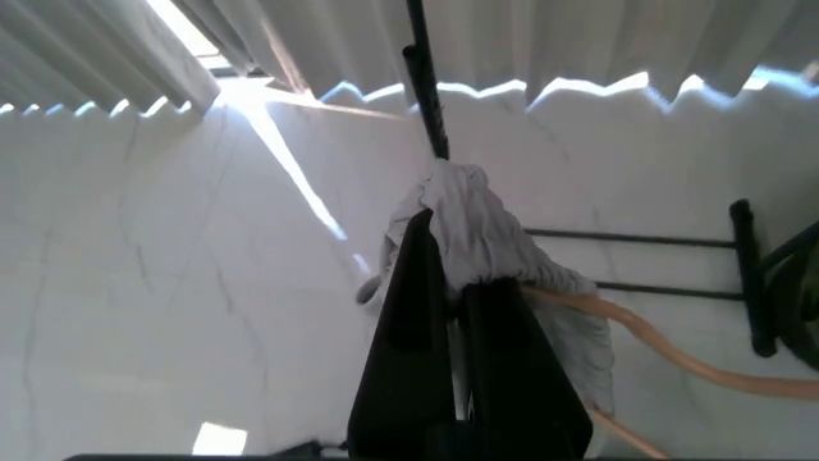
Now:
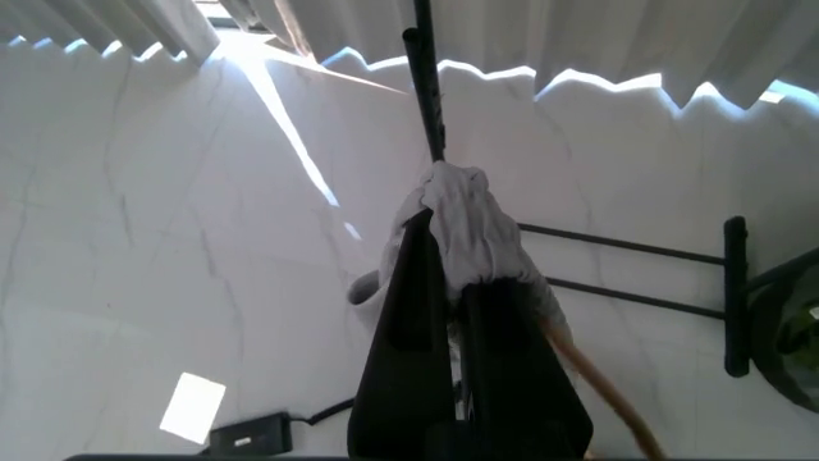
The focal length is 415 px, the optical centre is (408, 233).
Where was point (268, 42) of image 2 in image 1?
[267, 85]
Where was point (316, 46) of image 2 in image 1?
[313, 83]
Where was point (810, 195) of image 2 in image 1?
[809, 171]
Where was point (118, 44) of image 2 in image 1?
[125, 102]
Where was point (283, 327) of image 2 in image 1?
[305, 355]
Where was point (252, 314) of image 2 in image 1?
[274, 346]
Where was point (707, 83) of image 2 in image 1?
[692, 77]
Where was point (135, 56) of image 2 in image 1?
[141, 113]
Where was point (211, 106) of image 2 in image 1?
[217, 151]
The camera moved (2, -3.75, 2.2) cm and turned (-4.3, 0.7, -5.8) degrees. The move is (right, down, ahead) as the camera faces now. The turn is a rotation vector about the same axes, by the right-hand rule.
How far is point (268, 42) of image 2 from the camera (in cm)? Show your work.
Match in image 1: (267, 85)
Lens distortion: small
Without the rotation = (267, 85) rotated by (4.3, -0.7, 5.8) degrees = (275, 34)
Shift in y = 34 − 42 = -8 px, too small to triangulate
Depth ≈ 162.5 cm
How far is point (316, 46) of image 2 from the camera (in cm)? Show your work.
Match in image 1: (313, 83)
Lens distortion: small
Without the rotation = (313, 83) rotated by (4.3, -0.7, 5.8) degrees = (322, 37)
Shift in y = 37 − 46 = -9 px, too small to triangulate
Depth ≈ 149.6 cm
